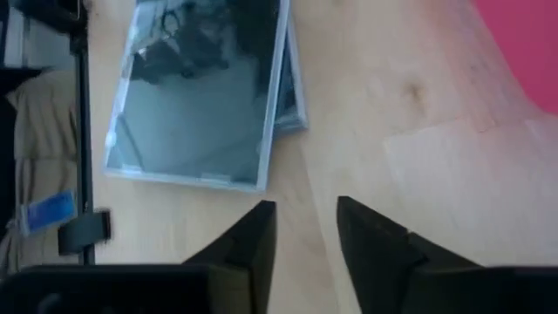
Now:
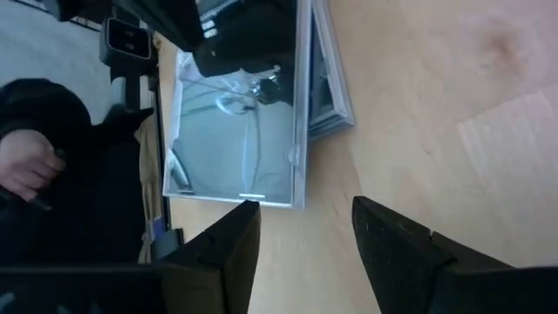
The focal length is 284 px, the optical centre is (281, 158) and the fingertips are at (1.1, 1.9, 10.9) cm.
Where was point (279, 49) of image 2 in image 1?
[254, 52]
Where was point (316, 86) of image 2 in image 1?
[283, 92]
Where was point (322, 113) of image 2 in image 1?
[284, 115]
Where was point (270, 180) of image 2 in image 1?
[233, 167]
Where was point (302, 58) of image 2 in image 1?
[276, 66]
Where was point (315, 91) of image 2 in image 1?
[281, 95]
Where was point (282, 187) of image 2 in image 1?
[248, 174]
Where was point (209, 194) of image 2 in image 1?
[163, 175]
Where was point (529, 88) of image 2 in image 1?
[429, 124]
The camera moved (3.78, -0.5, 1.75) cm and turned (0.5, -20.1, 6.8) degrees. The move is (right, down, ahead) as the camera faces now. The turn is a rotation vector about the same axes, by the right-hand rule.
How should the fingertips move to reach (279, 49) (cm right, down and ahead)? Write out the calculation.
Match in image 1: (254, 52)
Lens distortion: small
With the camera's turn undone = (254, 52) rotated by (-0.5, 20.1, -6.8) degrees = (342, 51)
Shift in x = 342 - 279 = 63 px
Pixels from centre = 342 - 281 = 61 px
Depth = (focal length * move right - pixels from centre * move ahead) / shift = (284 * 3.78 - 61 * 1.75) / 63 = (1073.52 - 106.75) / 63 = 966.77 / 63 = 15.3 cm
Right of the camera = (x - centre x) * depth / focal length = (279 - 281) * 15.3 / 284 = -0.1 cm
Down from the camera = (y - centre y) * depth / focal length = (49 - 158) * 15.3 / 284 = -5.9 cm
From the fingertips = (right, down, depth) - fingertips = (-0.1, -5.9, 15.3) - (1.1, 1.9, 10.9) = (-1.2, -7.8, 4.4) cm
Would closing now pinch that exact spot? no
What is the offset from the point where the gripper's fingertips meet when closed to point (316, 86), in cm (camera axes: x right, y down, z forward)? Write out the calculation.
Match in image 1: (283, 92)
Lens distortion: small
With the camera's turn undone = (283, 92) rotated by (-0.5, 20.1, -6.8) degrees = (378, 85)
Shift in x = 378 - 316 = 62 px
Pixels from centre = 378 - 281 = 97 px
Depth = (focal length * move right - pixels from centre * move ahead) / shift = (284 * 3.78 - 97 * 1.75) / 62 = (1073.52 - 169.75) / 62 = 903.77 / 62 = 14.6 cm
Right of the camera = (x - centre x) * depth / focal length = (316 - 281) * 14.6 / 284 = 1.8 cm
Down from the camera = (y - centre y) * depth / focal length = (86 - 158) * 14.6 / 284 = -3.7 cm
From the fingertips = (right, down, depth) - fingertips = (1.8, -3.7, 14.6) - (1.1, 1.9, 10.9) = (0.7, -5.6, 3.7) cm
Would closing now pinch that exact spot? no
